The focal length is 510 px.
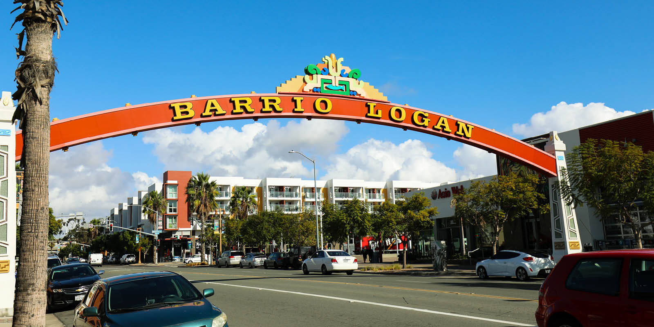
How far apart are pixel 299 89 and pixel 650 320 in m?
16.2

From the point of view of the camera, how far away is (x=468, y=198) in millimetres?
30672

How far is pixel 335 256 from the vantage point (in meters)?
29.9

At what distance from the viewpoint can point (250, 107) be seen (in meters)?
19.3

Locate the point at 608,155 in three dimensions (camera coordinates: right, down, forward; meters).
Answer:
(10.23, -0.29, 18.39)

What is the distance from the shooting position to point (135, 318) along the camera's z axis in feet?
22.5

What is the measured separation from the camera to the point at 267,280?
25016 millimetres

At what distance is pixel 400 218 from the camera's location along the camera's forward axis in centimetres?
3497

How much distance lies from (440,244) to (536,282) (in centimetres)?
814

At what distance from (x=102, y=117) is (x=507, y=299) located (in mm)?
13962

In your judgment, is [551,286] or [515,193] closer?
[551,286]

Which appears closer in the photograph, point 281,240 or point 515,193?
point 515,193

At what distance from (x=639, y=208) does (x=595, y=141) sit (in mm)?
8840

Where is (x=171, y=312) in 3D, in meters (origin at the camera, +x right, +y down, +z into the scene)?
(-2.14, 2.05, 6.98)

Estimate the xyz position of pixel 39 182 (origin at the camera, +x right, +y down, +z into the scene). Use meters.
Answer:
(-5.36, 0.36, 9.45)

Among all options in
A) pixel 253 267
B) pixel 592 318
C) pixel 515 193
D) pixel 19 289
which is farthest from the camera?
pixel 253 267

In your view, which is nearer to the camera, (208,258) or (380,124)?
(380,124)

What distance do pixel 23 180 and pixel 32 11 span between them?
335 centimetres

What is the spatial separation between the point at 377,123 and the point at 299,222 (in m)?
36.6

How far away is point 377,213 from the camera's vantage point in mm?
37375

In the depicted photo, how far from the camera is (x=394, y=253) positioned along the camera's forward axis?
69562 millimetres

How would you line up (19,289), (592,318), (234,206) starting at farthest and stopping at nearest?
(234,206) → (19,289) → (592,318)

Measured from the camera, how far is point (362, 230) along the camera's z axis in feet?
131
